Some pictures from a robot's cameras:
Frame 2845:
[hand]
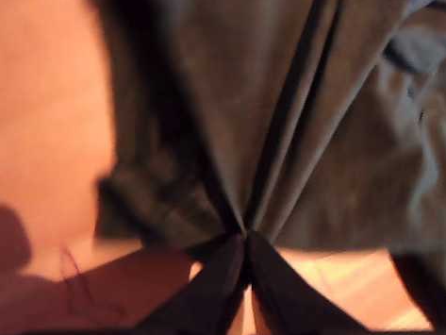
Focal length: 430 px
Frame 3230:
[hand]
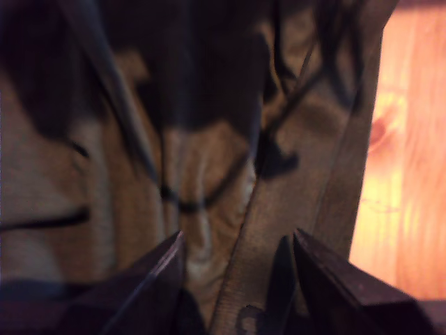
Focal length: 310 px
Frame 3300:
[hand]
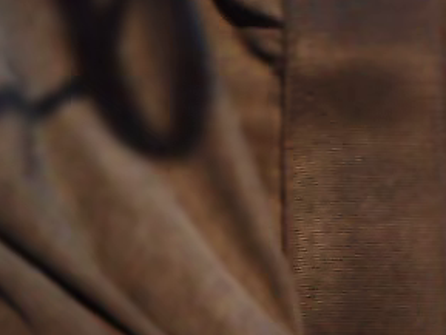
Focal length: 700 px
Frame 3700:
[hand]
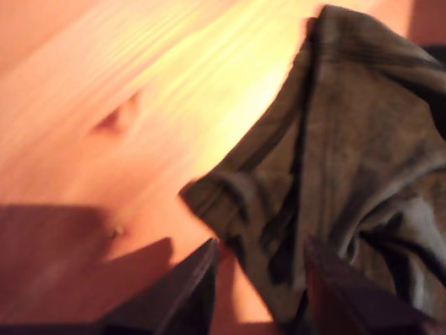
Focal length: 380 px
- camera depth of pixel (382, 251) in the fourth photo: 189mm
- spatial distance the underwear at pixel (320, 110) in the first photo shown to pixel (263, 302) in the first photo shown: 94mm
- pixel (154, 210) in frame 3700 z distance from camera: 193mm
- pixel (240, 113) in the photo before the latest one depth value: 143mm
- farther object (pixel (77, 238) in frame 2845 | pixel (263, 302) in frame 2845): pixel (77, 238) in frame 2845
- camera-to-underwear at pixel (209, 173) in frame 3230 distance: 144mm
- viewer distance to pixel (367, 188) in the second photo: 161mm
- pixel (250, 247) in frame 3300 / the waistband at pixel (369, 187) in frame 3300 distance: 26mm
